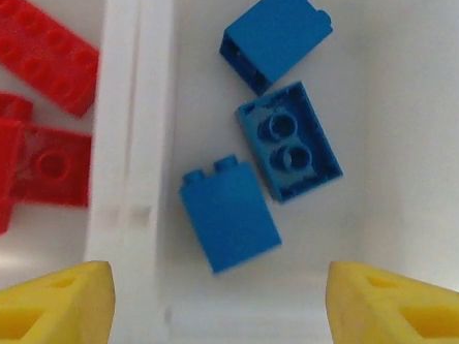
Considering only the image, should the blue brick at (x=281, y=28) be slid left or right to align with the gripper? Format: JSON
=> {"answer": "left"}
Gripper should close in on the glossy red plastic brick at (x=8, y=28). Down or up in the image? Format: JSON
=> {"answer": "up"}
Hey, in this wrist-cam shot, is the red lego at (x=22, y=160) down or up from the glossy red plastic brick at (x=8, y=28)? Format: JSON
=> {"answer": "down"}
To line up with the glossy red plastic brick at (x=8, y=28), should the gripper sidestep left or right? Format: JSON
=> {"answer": "left"}
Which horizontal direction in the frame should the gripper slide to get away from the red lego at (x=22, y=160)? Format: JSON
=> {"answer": "right"}
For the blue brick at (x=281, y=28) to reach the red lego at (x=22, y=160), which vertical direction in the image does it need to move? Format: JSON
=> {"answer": "down"}
